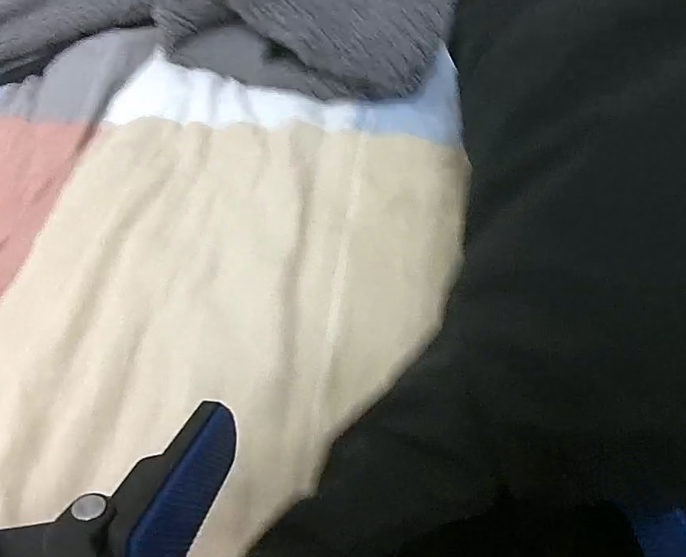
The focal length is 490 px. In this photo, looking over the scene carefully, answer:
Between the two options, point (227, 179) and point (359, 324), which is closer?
point (359, 324)

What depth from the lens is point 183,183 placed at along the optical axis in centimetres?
22.6

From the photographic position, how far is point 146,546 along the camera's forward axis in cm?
6.9

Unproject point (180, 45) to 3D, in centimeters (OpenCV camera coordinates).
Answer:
(-10.7, -14.4, 27.3)

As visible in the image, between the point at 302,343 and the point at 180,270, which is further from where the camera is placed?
the point at 180,270

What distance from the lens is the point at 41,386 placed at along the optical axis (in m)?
0.17

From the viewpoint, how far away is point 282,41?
0.24 metres

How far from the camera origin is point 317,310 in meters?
0.18

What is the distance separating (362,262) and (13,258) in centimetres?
18.4

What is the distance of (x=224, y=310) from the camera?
0.18m

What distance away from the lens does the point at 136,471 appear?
0.281ft

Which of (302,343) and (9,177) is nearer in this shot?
(302,343)

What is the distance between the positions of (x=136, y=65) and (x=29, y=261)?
154 mm

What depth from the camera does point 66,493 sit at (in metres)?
0.14

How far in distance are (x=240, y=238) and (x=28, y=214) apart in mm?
140

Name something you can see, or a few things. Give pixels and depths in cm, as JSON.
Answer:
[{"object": "patchwork bed cover", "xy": [164, 257], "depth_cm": 20.2}]

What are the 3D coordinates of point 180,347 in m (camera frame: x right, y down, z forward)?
(-0.061, 0.025, 0.175)

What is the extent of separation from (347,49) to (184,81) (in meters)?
0.11
